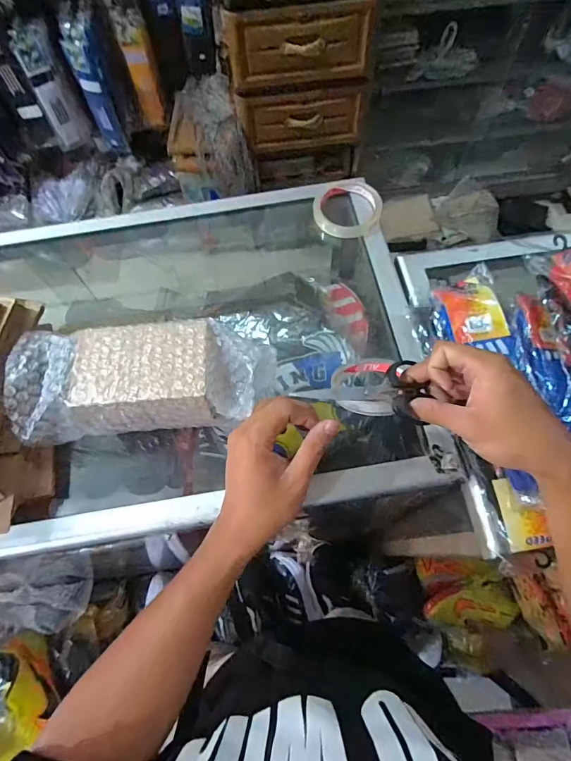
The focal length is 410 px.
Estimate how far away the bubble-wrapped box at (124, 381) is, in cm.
39.9
